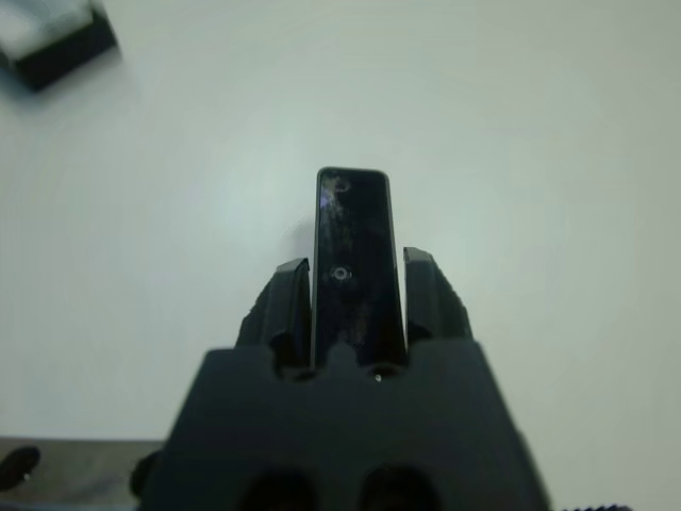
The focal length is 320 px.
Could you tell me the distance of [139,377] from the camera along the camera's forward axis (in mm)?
115

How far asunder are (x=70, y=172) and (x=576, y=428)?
0.247 m

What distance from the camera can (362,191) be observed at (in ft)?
0.380

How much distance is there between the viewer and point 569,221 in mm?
173

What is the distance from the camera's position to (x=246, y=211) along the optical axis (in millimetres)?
147

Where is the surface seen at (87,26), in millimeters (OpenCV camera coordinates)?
(-125, -118, 144)

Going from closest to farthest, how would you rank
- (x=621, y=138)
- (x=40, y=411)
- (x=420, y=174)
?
1. (x=40, y=411)
2. (x=420, y=174)
3. (x=621, y=138)

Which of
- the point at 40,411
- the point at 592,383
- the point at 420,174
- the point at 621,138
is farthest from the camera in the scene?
the point at 621,138

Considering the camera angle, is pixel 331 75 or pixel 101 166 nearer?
pixel 101 166

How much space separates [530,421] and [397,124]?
163 millimetres

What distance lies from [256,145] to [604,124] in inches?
9.04

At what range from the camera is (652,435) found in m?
0.132

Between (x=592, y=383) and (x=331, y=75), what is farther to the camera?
(x=331, y=75)

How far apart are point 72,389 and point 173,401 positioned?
0.035 metres

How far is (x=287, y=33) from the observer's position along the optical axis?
7.80 inches

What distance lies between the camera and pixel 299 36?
0.653ft

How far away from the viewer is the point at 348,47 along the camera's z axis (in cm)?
20.2

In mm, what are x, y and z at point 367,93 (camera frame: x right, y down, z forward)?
(10, -108, 189)

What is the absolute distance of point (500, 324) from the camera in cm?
14.3

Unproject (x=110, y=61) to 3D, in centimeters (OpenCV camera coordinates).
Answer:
(-13.2, -11.6, 16.9)

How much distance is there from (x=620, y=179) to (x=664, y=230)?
0.127ft

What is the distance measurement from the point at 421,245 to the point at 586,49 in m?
0.244
